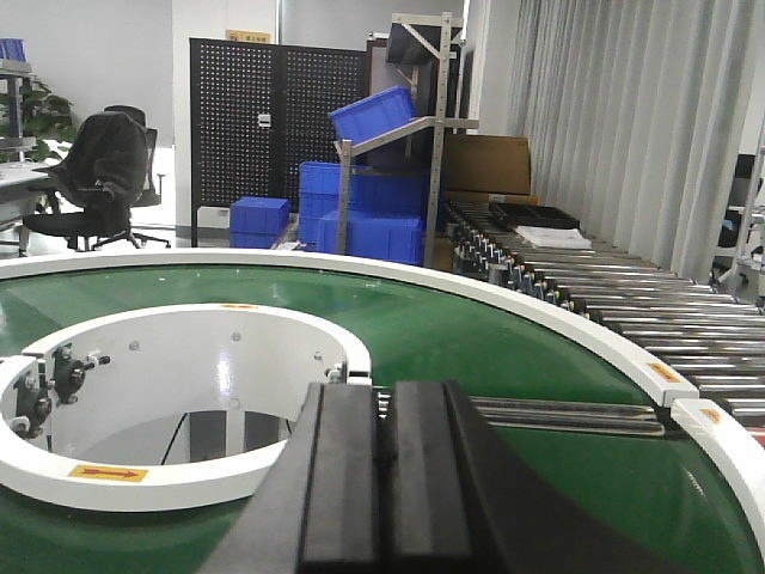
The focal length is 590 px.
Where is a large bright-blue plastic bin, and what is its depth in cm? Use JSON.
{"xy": [386, 110], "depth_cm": 267.6}
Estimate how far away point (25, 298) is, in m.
1.348
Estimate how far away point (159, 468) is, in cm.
64.7
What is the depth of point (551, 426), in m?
0.920
